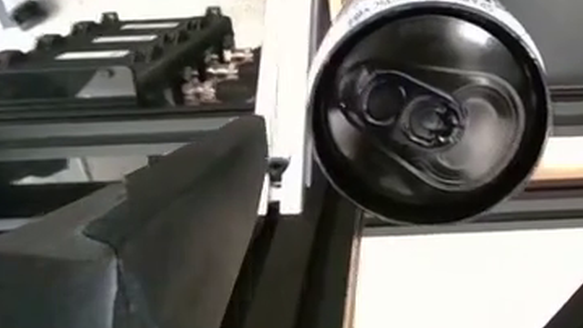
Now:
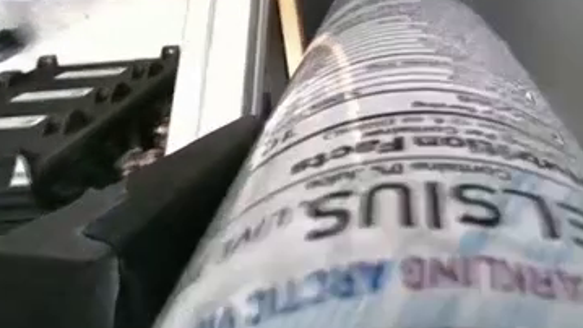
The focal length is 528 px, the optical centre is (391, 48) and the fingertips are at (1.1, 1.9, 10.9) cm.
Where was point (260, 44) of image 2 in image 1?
out of view
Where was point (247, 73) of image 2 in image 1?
[311, 13]
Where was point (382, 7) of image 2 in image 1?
out of view
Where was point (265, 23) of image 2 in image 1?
out of view
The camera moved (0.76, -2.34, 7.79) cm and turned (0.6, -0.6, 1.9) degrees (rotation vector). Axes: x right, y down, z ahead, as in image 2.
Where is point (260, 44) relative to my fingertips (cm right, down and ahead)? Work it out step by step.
In image 1: out of view, so can't triangulate
Depth by eye ≈ 15.1 cm
Right of the camera = (x − centre x) × depth ÷ focal length = (260 − 391) × 15.1 ÷ 528 = -3.7 cm
Down from the camera = (y − centre y) × depth ÷ focal length = (44 − 48) × 15.1 ÷ 528 = -0.1 cm
Offset = (right, down, depth) − fingertips = (-3.7, -0.1, 15.1) − (1.1, 1.9, 10.9) = (-4.8, -2.0, 4.2) cm
Between the fingers? no
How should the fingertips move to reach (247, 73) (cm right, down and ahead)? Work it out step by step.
In image 1: (311, 13)
Lens distortion: small
Corrected for the turn = (311, 13) rotated by (-0.6, 0.6, -1.9) degrees = (316, 21)
Parallax in x = 316 − 247 = 69 px
Pixels from centre = 316 − 391 = -75 px
Depth = (focal length × move right − pixels from centre × move ahead) ÷ parallax = (528 × 0.76 − (-75) × 7.79) ÷ 69 = (401.28 − (-584.25)) ÷ 69 = 985.53 ÷ 69 = 14.3 cm
Right of the camera = (x − centre x) × depth ÷ focal length = (247 − 391) × 14.3 ÷ 528 = -3.9 cm
Down from the camera = (y − centre y) × depth ÷ focal length = (73 − 48) × 14.3 ÷ 528 = 0.7 cm
Offset = (right, down, depth) − fingertips = (-3.9, 0.7, 14.3) − (1.1, 1.9, 10.9) = (-5.0, -1.2, 3.4) cm
Between the fingers? no
